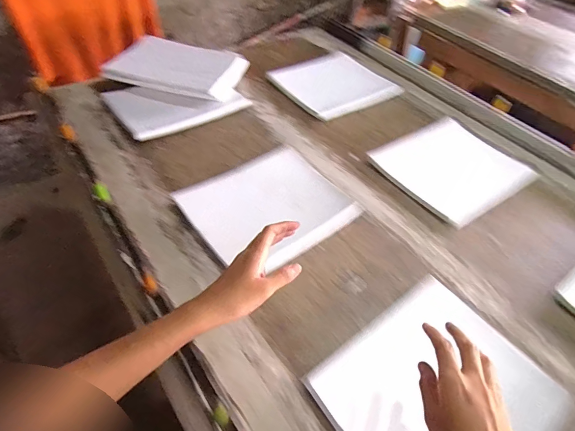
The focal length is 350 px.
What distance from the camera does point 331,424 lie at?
425 millimetres

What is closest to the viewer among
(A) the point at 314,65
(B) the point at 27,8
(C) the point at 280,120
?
(C) the point at 280,120

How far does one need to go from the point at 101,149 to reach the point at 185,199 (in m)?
0.222

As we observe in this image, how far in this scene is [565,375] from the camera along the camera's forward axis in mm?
509

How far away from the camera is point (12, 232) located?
1.443m

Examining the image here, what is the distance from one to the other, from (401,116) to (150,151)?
0.611 meters

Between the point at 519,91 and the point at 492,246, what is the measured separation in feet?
2.866

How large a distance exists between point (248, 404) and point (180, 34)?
1766mm

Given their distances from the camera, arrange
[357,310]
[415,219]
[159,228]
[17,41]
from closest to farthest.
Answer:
[357,310] → [159,228] → [415,219] → [17,41]

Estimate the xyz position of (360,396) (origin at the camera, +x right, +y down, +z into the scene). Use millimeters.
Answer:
(90, 226, 443)

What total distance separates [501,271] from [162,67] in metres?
0.823

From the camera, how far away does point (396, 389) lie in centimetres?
45.5

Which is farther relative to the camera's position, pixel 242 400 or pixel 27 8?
pixel 27 8

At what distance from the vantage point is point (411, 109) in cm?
91.6

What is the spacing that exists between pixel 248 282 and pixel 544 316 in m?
0.498

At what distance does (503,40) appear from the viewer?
4.901 feet

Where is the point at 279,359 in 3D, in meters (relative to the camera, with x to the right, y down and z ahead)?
(-0.011, 0.192, 0.470)

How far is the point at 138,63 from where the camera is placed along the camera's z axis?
0.798 meters

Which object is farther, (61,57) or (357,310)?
(61,57)

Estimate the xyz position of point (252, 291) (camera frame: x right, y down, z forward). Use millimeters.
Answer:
(-35, 74, 342)

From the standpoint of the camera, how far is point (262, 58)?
1019 mm

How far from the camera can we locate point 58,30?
132.5 cm

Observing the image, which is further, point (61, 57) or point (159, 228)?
point (61, 57)
